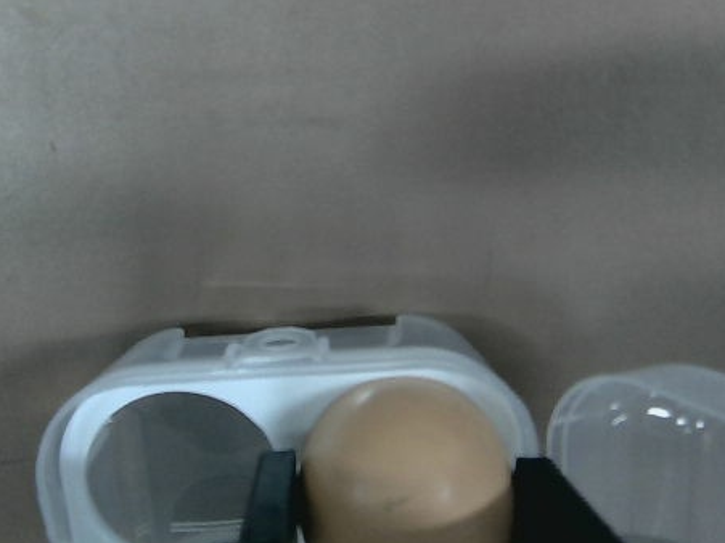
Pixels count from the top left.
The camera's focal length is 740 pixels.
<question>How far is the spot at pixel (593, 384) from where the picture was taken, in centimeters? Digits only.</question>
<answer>18.7</answer>
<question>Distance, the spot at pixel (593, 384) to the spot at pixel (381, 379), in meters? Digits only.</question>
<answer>0.064</answer>
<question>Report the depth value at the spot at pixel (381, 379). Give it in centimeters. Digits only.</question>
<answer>15.2</answer>
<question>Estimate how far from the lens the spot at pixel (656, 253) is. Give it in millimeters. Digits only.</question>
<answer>183</answer>
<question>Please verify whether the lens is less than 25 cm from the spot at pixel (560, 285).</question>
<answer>yes</answer>
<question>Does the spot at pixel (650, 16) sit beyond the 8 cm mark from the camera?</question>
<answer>yes</answer>
